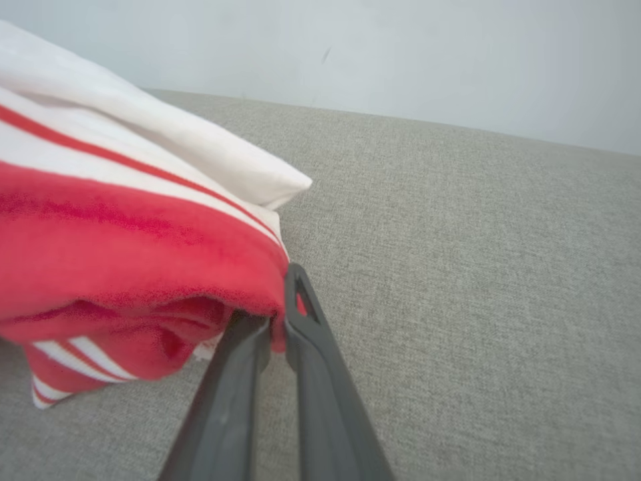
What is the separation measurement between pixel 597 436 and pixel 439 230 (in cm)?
10.8

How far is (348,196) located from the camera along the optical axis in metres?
0.201

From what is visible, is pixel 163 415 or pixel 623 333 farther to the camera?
pixel 623 333

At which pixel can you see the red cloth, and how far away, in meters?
(96,254), 0.069 meters

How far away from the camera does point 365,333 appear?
0.450ft

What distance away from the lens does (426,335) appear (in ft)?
0.453

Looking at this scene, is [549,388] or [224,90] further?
[224,90]

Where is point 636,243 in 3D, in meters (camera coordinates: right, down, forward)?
(0.174, 0.002, 0.188)

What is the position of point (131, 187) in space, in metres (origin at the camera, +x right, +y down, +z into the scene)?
(-0.046, -0.013, 0.076)

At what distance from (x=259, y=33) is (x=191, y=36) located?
97 millimetres

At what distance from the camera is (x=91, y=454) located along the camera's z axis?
9.9 centimetres

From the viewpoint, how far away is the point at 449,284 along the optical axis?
15.8 centimetres

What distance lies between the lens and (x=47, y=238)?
0.224 ft

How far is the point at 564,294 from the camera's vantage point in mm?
158

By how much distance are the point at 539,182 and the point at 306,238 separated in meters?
0.163

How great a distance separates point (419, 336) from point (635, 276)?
123mm

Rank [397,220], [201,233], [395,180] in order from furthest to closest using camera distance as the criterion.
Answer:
[395,180], [397,220], [201,233]

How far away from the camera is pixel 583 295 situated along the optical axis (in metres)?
0.159
